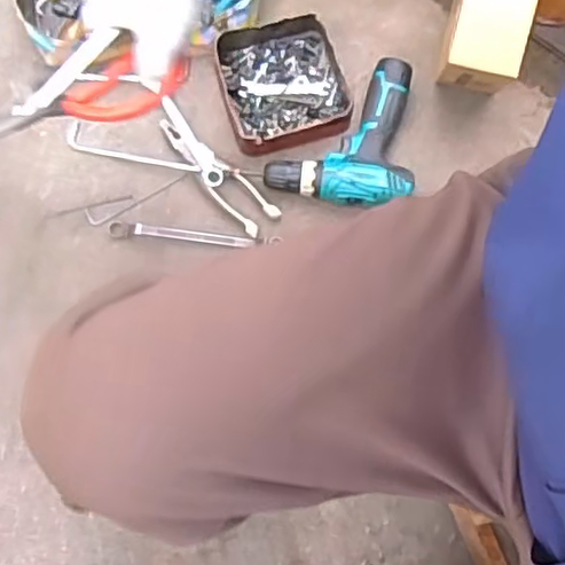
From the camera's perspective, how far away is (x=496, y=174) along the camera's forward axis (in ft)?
1.583

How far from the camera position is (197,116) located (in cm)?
93.9

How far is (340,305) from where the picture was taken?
379mm

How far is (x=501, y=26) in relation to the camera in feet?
2.548

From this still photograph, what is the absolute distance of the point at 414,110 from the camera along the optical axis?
0.948 meters

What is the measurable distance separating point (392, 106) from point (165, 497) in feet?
2.184

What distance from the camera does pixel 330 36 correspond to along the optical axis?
97.4 cm

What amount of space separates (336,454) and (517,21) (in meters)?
0.592

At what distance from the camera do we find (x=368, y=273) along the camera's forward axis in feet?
1.283

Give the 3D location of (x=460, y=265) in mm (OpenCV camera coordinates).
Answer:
(105, -10, 410)

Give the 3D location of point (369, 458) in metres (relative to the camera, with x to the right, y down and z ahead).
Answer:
(0.051, 0.101, 0.400)

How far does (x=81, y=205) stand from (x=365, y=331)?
625 mm

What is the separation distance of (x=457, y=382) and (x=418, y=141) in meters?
0.579

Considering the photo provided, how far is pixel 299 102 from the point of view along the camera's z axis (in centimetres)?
93.2

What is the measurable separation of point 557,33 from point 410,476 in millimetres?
753

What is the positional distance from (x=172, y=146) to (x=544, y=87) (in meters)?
0.506

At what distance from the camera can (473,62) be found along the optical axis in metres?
0.796

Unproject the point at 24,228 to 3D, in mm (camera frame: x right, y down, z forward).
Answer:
(-320, -67, 899)
